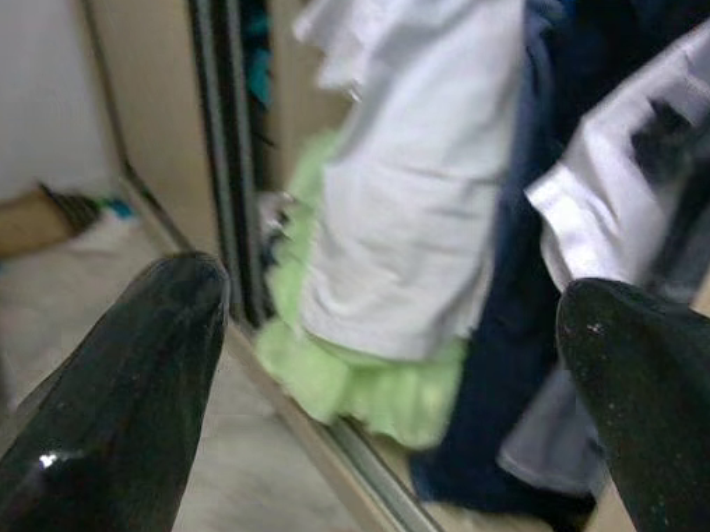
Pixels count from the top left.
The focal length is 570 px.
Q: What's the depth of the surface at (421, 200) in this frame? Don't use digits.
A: sixty-five centimetres
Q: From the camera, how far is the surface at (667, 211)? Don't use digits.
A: forty centimetres
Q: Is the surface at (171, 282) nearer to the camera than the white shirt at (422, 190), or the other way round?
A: the surface at (171, 282)
